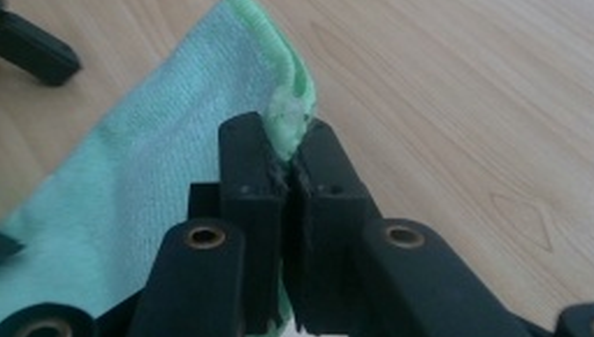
what is distance of point column 98, row 1 to the camera
(A) 0.426 metres
(B) 0.268 metres
B
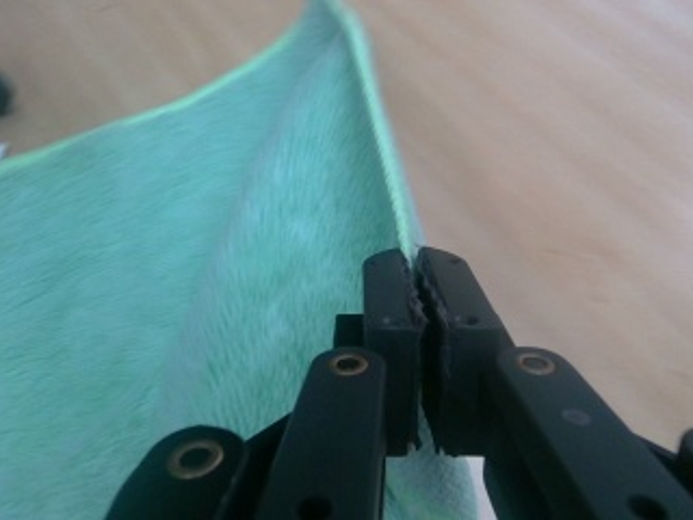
what is distance of point column 124, row 92 to the camera
(A) 0.250 metres
(B) 0.443 metres
(C) 0.786 metres
A
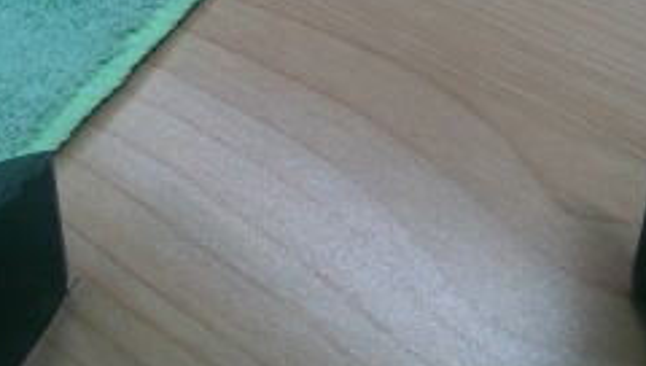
what is distance of point column 90, row 33 to the camera
(A) 0.119 metres
(B) 0.471 metres
(C) 0.236 metres
A
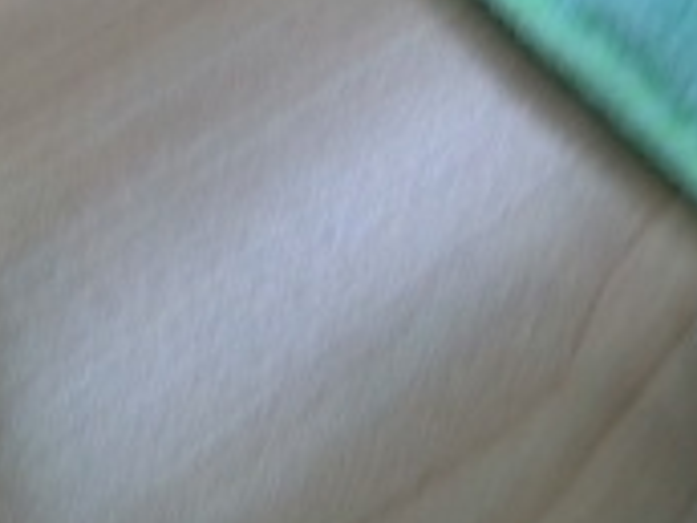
what is distance of point column 472, row 297 to the camera
(A) 0.062 metres
(B) 0.114 metres
B
